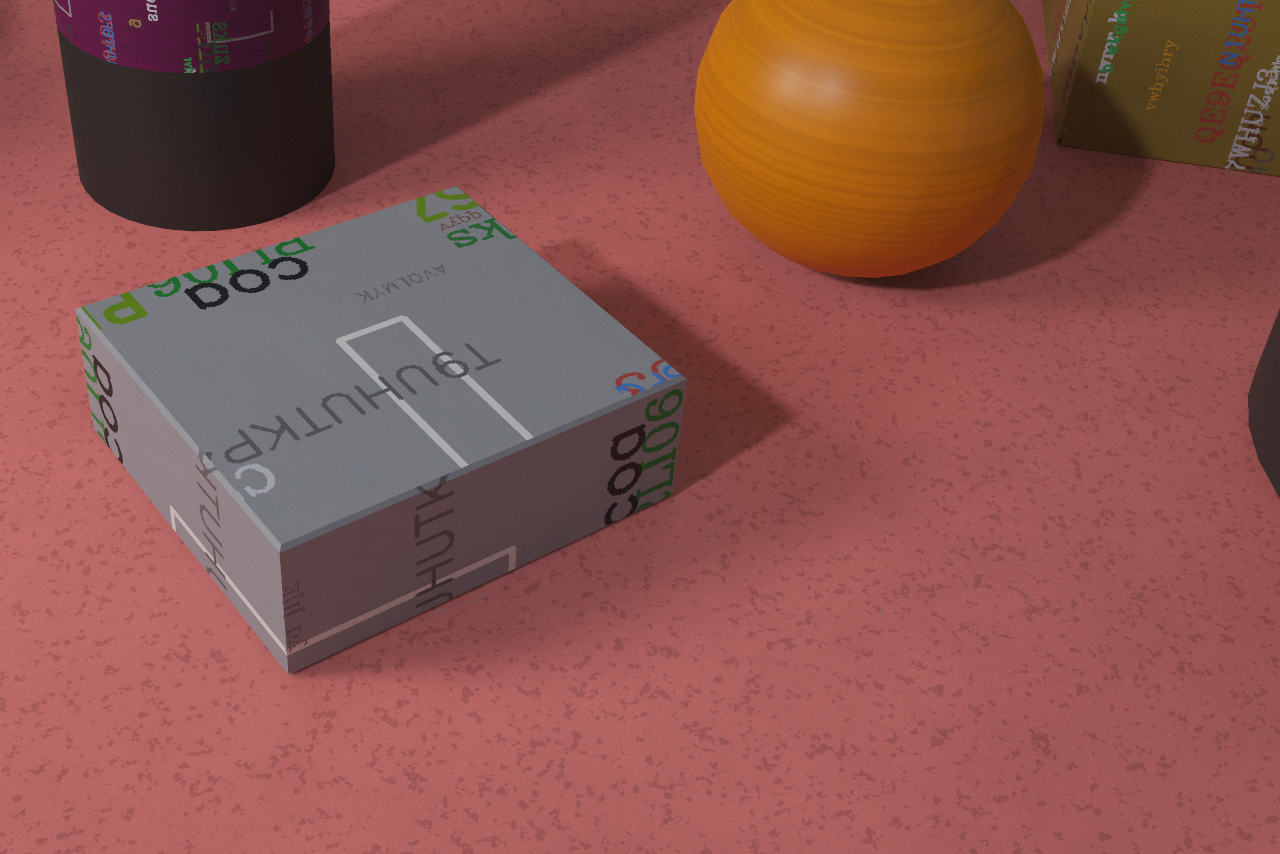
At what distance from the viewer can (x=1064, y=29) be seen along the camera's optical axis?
1.532 feet

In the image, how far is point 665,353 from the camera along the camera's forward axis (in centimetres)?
36.9

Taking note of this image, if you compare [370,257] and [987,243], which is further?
[987,243]

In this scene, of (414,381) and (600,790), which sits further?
(414,381)

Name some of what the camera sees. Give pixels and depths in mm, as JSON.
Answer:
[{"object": "box", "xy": [378, 417], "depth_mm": 298}]

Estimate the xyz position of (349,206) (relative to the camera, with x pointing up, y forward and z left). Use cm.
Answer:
(5.2, 40.3, 6.8)

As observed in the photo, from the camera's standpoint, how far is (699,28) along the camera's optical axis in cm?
48.7

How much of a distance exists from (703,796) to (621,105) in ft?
0.736

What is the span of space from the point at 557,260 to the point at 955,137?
95 mm

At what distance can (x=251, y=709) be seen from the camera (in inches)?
11.21

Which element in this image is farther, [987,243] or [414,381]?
[987,243]

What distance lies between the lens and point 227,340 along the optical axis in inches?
12.25

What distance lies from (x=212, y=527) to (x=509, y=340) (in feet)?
0.209

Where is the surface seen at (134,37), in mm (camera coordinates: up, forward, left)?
(81, 359, 106)

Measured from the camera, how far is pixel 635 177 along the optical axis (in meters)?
0.423

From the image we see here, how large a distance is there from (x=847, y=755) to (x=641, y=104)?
21.8cm

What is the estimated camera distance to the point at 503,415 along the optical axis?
0.301 m

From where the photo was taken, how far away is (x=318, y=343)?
0.313 m
